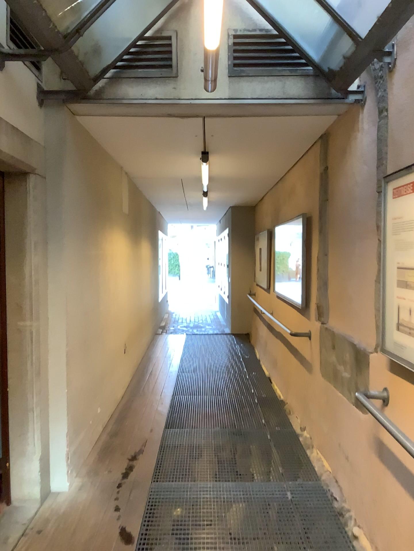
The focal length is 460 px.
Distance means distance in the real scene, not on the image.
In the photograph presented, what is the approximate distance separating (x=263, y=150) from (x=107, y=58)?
184 centimetres

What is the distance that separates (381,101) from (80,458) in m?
3.09

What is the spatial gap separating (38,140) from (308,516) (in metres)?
2.85

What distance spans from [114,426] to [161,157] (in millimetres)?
2601

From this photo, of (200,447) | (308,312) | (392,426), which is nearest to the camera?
(392,426)

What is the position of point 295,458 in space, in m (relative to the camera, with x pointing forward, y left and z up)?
(3.64, -0.69, -1.46)

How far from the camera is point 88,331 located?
365cm

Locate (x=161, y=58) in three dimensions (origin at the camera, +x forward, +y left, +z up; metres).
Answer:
(3.03, 0.30, 1.42)

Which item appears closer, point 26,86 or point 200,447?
point 26,86

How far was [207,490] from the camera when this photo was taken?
3.12 meters

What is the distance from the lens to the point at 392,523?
7.09 feet

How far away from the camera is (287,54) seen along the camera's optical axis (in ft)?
9.86

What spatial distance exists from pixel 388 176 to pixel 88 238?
7.59ft

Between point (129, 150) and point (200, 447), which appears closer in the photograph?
point (200, 447)

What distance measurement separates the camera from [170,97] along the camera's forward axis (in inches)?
119

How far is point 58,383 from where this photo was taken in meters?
3.12

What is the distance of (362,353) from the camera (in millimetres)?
2861

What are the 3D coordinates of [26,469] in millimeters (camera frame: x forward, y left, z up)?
(2924, 1153, -1240)

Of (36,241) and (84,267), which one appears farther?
(84,267)

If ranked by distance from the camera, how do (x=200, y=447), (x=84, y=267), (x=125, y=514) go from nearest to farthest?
1. (x=125, y=514)
2. (x=84, y=267)
3. (x=200, y=447)

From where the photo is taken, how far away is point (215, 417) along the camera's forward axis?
4.50 meters

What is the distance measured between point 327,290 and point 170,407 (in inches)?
83.6

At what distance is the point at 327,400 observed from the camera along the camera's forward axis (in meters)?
3.57
